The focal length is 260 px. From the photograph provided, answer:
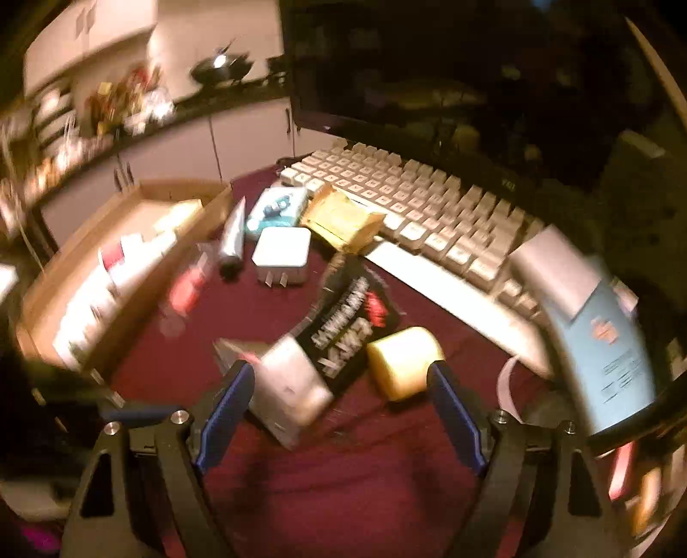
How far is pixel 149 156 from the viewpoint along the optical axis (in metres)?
0.69

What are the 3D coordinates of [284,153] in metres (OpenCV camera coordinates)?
(-0.262, -0.642, 1.107)

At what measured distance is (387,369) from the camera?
5.66 inches

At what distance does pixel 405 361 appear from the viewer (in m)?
0.14

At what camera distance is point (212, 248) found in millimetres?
239

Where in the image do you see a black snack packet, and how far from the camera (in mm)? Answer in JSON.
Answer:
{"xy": [344, 335], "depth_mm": 154}

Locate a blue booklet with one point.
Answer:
(609, 344)

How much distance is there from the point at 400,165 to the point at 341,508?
34.6 cm

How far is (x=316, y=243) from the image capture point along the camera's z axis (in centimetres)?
26.0

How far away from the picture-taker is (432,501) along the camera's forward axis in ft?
0.37

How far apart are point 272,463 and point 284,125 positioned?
123.8 cm

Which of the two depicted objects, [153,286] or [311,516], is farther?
[153,286]

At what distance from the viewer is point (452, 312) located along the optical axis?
0.20m

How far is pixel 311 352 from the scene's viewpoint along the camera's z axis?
0.14 metres

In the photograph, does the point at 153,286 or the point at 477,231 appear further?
the point at 477,231

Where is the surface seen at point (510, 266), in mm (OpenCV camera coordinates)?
(155, -22, 205)

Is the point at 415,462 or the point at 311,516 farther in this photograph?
the point at 415,462

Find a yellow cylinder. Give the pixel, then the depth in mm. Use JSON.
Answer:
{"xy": [404, 365], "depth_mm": 143}

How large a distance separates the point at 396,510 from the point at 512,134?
321mm

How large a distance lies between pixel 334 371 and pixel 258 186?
0.978ft
